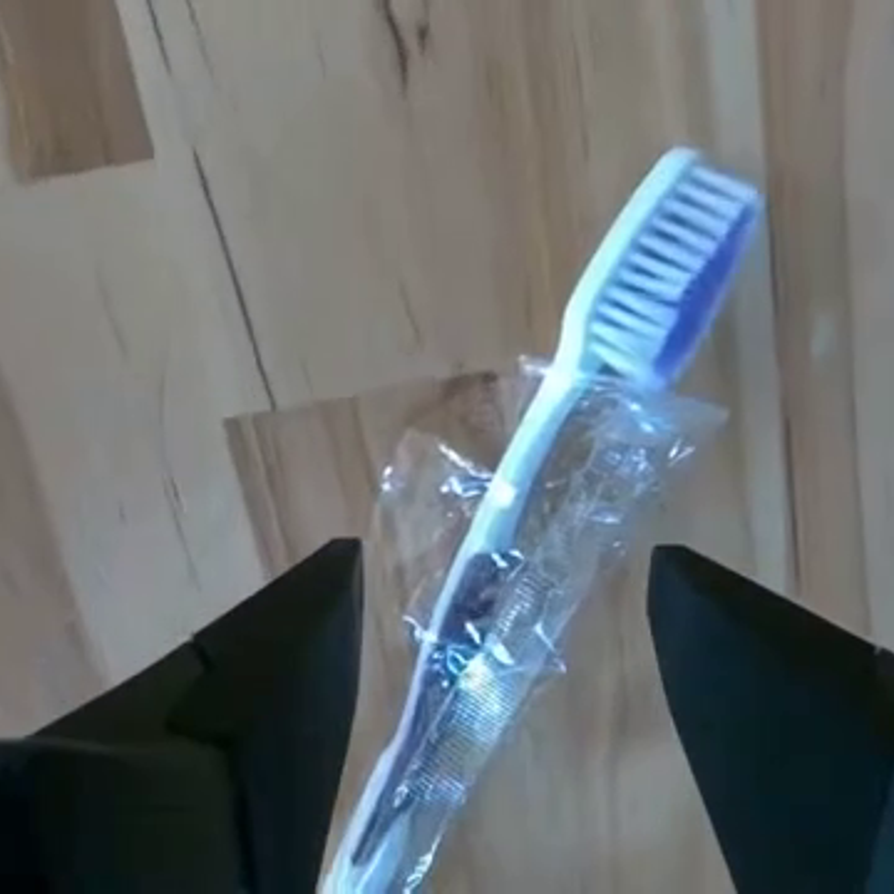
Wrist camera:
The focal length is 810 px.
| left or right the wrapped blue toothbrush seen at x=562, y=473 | right |
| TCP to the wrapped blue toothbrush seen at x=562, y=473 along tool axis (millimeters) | 26 |
